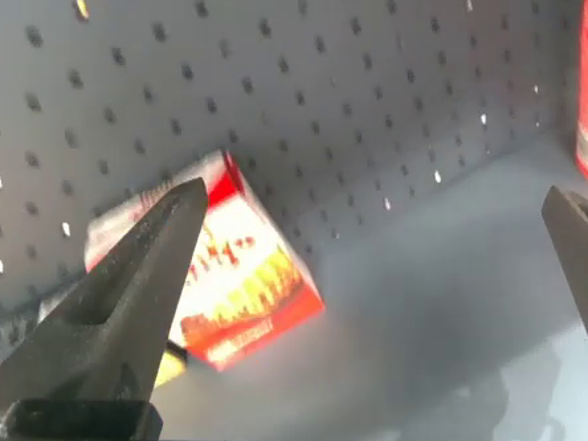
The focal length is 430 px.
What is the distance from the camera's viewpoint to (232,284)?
0.290 metres

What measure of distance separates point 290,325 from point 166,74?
0.651ft

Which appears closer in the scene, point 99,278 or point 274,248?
point 99,278

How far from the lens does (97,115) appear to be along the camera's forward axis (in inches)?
9.81

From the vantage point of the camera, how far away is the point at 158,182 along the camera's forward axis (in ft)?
0.941

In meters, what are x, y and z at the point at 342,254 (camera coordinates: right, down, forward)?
(0.042, 0.029, 0.365)

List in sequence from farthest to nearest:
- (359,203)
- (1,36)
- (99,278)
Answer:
1. (359,203)
2. (1,36)
3. (99,278)

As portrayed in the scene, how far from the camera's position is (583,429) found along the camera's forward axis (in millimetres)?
222

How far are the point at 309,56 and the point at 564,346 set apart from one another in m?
0.239

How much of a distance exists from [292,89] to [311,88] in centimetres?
1.3

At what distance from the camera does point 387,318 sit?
314 millimetres

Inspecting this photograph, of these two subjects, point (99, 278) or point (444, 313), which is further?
point (444, 313)

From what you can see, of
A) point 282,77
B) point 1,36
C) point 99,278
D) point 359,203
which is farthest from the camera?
point 359,203

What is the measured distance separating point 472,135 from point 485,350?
0.169 metres

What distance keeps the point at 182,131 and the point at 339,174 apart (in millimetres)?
117

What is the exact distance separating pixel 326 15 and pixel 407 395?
0.786 feet

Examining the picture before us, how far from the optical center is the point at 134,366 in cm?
8.8

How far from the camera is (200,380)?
1.137 ft

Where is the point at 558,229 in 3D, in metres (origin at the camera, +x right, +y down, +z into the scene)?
(0.071, 0.002, 0.110)

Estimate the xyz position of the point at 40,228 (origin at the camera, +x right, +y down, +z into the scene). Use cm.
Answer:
(-15.6, 0.5, 28.4)

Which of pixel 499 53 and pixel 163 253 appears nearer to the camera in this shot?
pixel 163 253

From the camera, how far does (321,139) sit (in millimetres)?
301

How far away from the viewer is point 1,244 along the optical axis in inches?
11.16
